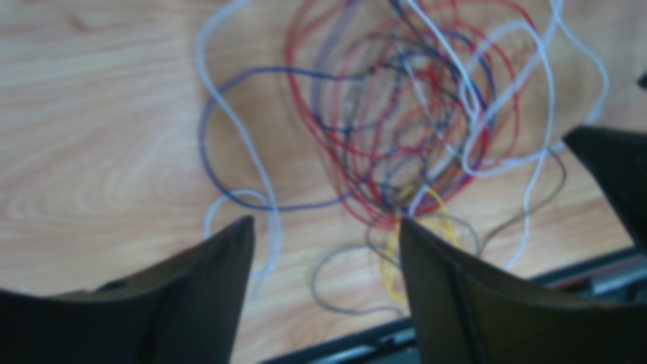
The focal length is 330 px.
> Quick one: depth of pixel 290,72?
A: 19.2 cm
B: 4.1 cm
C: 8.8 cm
A: 19.2 cm
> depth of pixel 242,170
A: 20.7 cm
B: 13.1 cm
A: 20.7 cm
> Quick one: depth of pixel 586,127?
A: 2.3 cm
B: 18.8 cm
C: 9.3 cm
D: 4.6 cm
B: 18.8 cm
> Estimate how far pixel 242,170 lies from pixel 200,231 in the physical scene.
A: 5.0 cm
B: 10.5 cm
A: 5.0 cm
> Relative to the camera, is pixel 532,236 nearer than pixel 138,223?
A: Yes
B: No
B: No
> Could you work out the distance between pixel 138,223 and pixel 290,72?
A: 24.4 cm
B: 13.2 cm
B: 13.2 cm
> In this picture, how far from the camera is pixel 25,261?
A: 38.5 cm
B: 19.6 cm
B: 19.6 cm
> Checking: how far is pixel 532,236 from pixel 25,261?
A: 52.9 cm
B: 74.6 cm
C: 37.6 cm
C: 37.6 cm
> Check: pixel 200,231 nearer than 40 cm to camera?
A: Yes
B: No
A: Yes
